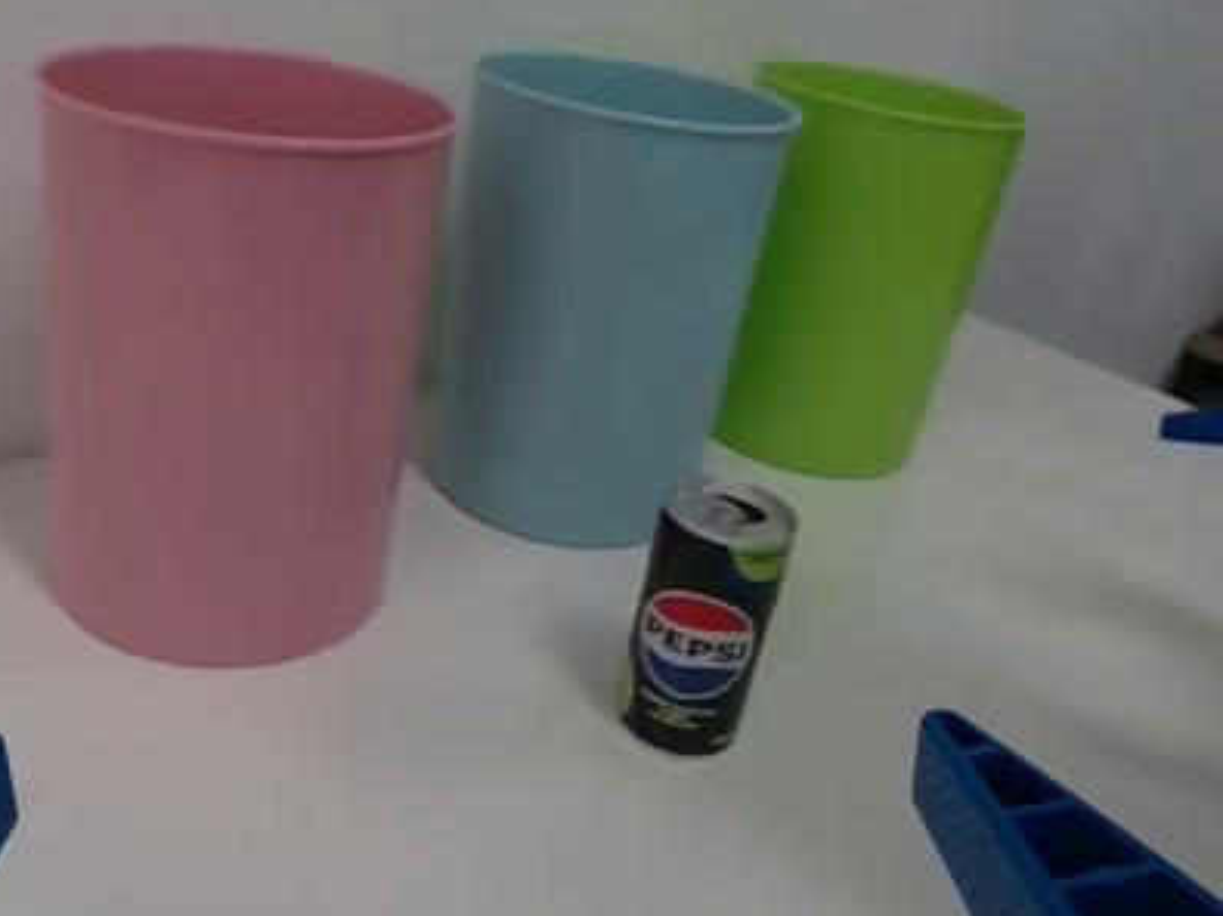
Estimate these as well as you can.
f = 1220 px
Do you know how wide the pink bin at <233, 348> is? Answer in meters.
roughly 0.135m
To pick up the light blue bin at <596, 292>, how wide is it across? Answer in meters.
roughly 0.144m
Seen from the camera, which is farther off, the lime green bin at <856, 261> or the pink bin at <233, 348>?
the lime green bin
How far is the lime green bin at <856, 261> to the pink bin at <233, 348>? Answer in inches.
roughly 15.1in
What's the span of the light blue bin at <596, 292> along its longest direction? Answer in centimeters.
roughly 26.5cm
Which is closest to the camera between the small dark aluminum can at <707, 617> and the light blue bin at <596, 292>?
the small dark aluminum can
